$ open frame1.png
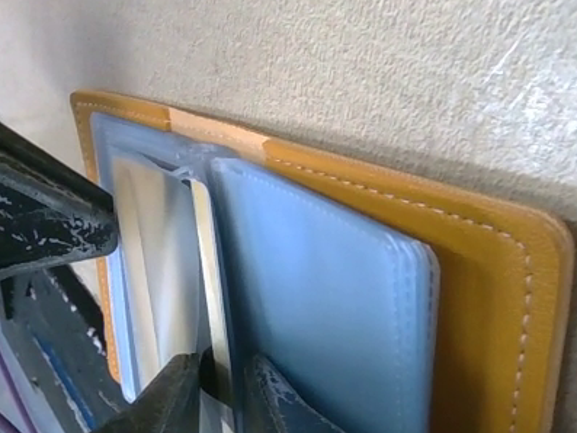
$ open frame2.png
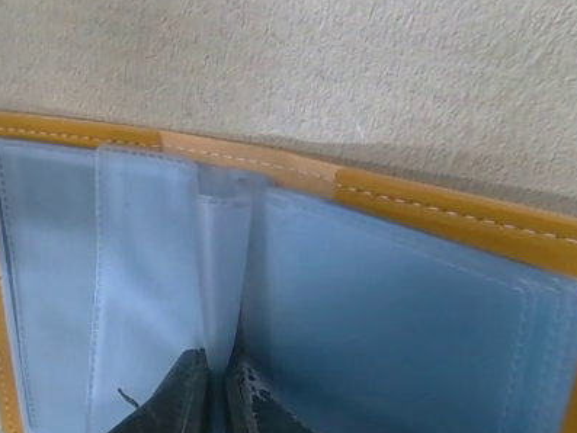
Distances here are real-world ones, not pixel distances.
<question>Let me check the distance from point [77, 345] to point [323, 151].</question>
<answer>Measured in 3D, the distance from point [77, 345] to point [323, 151] is 8.4cm.</answer>
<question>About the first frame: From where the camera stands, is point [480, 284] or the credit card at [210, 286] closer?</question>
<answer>Depth-wise, of point [480, 284] and the credit card at [210, 286], the nearer is point [480, 284].</answer>
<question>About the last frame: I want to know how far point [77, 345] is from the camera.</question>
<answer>The estimated depth of point [77, 345] from the camera is 15.9cm.</answer>
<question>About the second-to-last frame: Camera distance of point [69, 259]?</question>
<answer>Measured from the camera, point [69, 259] is 17.0cm away.</answer>
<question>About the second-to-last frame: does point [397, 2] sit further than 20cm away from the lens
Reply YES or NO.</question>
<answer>NO.</answer>
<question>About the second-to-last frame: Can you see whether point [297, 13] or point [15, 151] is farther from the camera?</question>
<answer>Between point [297, 13] and point [15, 151], the one lying at greater depth is point [15, 151].</answer>
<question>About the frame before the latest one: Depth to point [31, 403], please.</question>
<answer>Looking through the camera, point [31, 403] is about 40.4cm away.</answer>
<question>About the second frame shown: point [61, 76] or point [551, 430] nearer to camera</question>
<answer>Between point [551, 430] and point [61, 76], the nearer to the camera turns out to be point [551, 430].</answer>
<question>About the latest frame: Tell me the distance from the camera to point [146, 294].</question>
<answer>The distance between the camera and point [146, 294] comes out to 14.4cm.</answer>
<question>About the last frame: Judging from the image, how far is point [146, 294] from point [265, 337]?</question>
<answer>Straight-line distance, point [146, 294] to point [265, 337]: 3.1cm.</answer>
